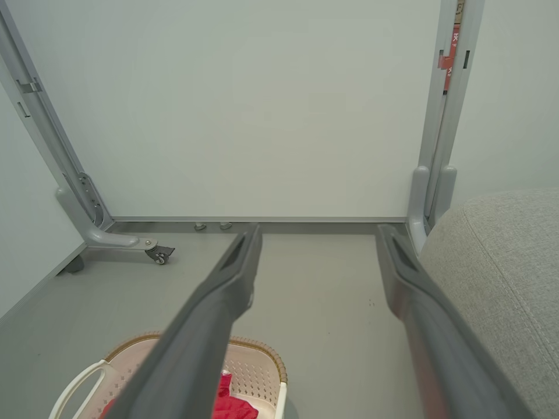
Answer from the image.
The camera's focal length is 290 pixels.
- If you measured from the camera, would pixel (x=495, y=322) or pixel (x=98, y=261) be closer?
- pixel (x=495, y=322)
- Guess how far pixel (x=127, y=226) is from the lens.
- 104.9 cm
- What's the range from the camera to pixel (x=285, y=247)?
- 85.0 cm
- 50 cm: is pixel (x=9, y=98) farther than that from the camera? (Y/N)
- Y
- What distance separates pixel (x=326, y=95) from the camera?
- 64.2 cm
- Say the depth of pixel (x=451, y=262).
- 34.6 cm
